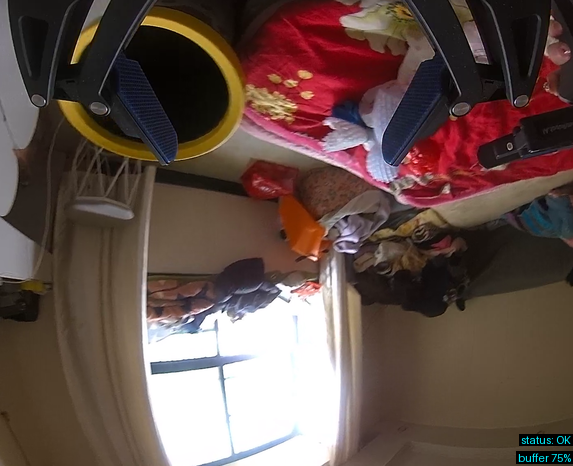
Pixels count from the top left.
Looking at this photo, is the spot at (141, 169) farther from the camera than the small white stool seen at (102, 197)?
yes
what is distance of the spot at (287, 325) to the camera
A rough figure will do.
~8 feet
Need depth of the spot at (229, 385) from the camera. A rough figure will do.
~7 feet
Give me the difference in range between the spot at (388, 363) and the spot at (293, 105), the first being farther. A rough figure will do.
~7 feet
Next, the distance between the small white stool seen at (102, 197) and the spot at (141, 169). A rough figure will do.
~1 foot
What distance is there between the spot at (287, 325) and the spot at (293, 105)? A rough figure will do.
~8 feet
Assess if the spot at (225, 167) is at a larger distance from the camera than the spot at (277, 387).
no
